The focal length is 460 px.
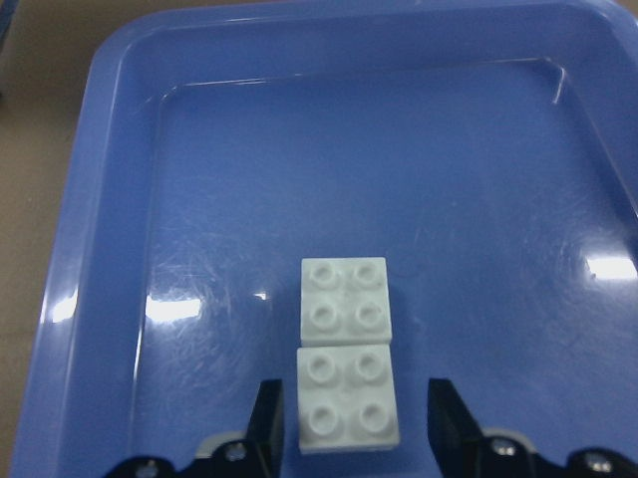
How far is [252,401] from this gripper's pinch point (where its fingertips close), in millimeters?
39

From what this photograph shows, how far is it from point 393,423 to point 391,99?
0.16m

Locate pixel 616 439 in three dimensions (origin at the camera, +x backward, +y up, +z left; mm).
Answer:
(-163, -71, -105)

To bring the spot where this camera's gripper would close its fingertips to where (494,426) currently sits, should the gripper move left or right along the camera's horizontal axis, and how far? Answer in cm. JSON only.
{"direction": "right", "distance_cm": 5.0}

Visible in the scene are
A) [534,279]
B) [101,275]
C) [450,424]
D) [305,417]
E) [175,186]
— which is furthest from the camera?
[175,186]

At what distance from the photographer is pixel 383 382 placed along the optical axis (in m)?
0.15

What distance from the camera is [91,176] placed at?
0.18 meters

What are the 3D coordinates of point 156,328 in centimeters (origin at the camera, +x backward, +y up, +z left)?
(-18.5, -3.5, 6.6)

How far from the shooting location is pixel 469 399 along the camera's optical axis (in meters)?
0.17

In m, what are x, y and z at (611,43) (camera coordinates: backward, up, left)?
(-0.229, 0.098, -0.145)

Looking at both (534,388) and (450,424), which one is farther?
(534,388)

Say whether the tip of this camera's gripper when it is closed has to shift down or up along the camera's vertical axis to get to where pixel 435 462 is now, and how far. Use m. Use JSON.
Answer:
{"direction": "down", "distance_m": 0.020}

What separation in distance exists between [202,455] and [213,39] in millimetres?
192

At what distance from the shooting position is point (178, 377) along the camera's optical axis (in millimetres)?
175

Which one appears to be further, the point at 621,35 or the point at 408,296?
the point at 621,35

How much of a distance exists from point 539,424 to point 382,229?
0.316 feet

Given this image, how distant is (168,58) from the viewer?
23.7cm

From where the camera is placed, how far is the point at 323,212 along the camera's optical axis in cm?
21.0

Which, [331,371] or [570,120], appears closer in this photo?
[331,371]

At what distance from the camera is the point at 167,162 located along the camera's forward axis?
22.5cm

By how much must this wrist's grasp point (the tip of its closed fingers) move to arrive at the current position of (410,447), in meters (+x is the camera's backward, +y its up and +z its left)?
(-0.003, -0.016, -0.020)

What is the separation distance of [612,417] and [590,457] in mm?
80

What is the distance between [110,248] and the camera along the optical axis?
7.10 inches

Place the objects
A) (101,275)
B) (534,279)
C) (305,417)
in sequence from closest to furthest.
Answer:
(305,417) < (101,275) < (534,279)

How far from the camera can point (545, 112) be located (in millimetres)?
239

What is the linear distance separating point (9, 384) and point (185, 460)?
7.6 cm

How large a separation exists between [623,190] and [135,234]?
0.22m
